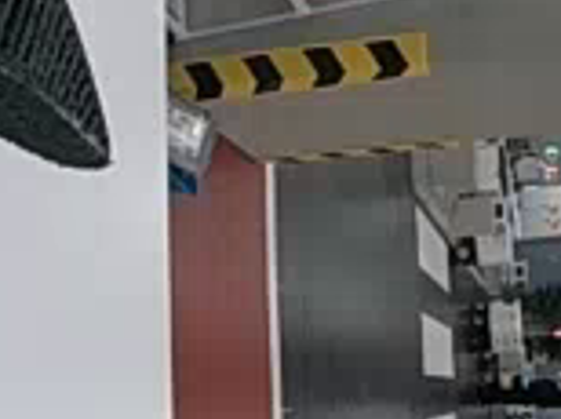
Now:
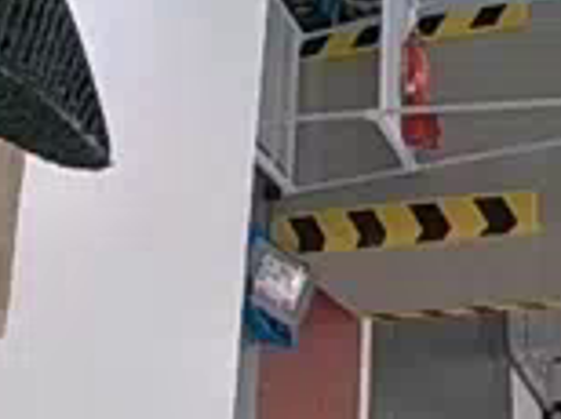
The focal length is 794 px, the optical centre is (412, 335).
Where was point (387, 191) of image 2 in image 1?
[281, 35]
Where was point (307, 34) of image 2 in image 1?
out of view
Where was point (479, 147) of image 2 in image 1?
out of view
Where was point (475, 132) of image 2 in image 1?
out of view
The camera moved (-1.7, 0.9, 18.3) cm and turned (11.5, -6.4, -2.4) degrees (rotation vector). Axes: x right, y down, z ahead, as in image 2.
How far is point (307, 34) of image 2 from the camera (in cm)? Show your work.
Same point in image 1: out of view, so can't triangulate
Estimated depth ≈ 250.1 cm
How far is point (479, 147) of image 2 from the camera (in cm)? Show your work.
Same point in image 1: out of view, so can't triangulate
Estimated depth ≈ 223.4 cm
